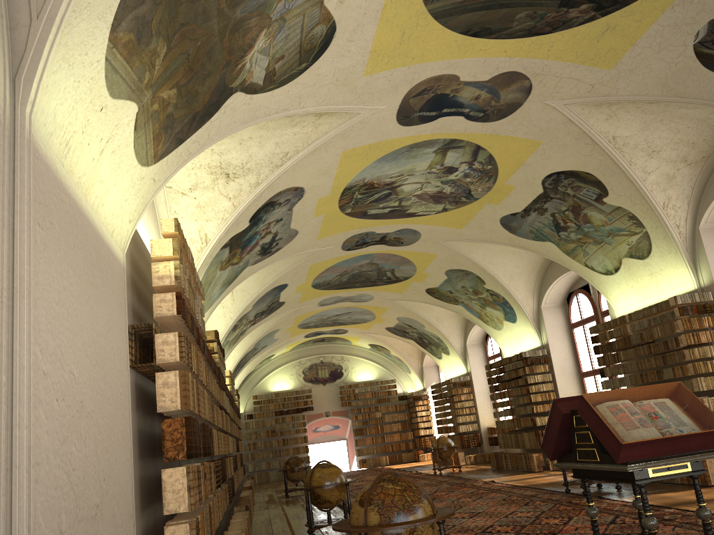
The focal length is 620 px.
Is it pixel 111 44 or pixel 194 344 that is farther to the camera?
pixel 194 344

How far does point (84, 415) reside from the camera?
485 centimetres

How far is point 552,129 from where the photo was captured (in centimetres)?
1229

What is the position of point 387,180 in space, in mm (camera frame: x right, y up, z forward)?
(702, 2312, 14313)

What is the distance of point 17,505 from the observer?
3.47 metres

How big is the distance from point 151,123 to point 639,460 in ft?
20.1

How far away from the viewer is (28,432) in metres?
3.64

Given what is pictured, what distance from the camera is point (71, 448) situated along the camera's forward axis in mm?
4451

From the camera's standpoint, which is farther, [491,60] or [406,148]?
[406,148]

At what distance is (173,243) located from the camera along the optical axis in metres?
7.69

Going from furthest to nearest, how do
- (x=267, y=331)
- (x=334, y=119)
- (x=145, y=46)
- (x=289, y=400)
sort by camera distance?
(x=289, y=400) → (x=267, y=331) → (x=334, y=119) → (x=145, y=46)

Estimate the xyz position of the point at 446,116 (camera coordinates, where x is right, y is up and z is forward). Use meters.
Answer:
(1.71, 3.12, 11.80)

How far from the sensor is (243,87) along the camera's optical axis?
7.82m

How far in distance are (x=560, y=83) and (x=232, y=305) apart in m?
11.7

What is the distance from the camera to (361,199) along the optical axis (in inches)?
596

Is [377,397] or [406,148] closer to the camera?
[406,148]

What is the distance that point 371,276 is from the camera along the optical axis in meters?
22.9

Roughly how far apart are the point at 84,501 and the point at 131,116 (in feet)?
11.4

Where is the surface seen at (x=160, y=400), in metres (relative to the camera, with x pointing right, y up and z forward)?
(-2.28, -1.41, 7.18)

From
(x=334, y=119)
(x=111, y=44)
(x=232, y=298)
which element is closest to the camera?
(x=111, y=44)

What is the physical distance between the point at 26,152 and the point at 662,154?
12126 mm

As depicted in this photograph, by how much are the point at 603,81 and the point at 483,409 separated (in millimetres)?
19539

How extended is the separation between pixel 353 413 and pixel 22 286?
3309 centimetres
